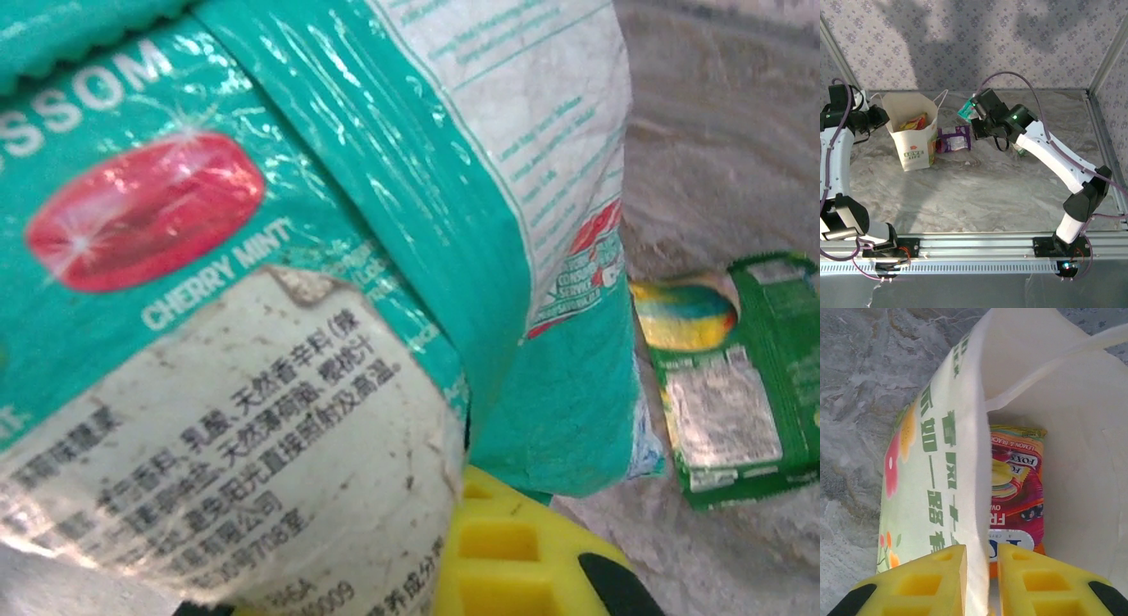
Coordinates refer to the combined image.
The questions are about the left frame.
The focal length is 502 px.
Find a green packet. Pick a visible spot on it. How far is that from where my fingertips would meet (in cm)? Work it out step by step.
Where the fingertips would meet: pixel (417, 498), depth: about 9.3 cm
Green packet: pixel (731, 385), depth: about 32.6 cm
Ahead = object depth - fingertip depth = 32.6 - 9.3 = 23.3 cm
Right of the fingertips: about 20.9 cm
Down from the fingertips: about 1.5 cm
Total distance = sqrt(ahead^2 + right^2 + down^2) = sqrt(23.3^2 + 20.9^2 + 1.5^2) = 31.3 cm
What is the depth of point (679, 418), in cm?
33.3
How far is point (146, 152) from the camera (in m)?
0.046
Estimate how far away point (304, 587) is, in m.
0.050
